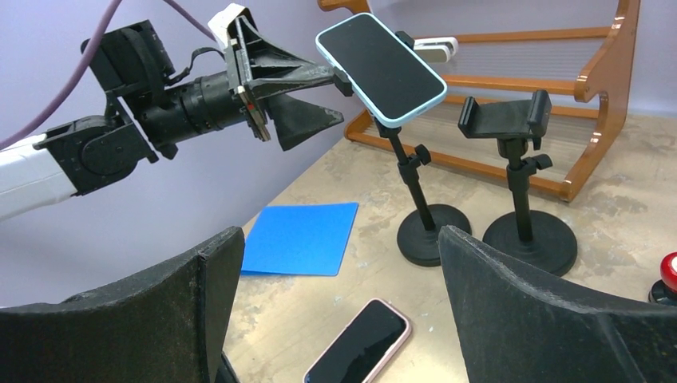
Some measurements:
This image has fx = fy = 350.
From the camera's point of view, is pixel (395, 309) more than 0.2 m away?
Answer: yes
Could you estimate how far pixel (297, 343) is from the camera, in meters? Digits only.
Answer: 0.506
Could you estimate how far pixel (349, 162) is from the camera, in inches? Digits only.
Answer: 30.4
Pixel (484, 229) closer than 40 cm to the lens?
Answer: no
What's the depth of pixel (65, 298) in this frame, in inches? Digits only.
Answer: 24.9
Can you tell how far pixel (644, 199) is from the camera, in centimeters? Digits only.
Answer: 44.0
